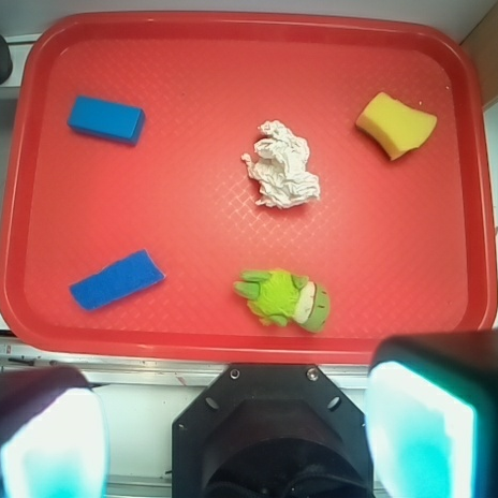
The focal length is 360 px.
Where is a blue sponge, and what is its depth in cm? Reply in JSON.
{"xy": [117, 280], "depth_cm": 27.4}
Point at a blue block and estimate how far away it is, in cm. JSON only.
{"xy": [106, 118], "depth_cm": 29.2}
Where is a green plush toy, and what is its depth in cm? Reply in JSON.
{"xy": [283, 297], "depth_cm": 26.0}
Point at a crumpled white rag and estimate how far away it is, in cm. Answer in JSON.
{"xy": [283, 164], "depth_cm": 27.7}
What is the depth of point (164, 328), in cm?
28.3
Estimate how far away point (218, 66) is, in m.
0.308
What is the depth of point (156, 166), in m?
0.298
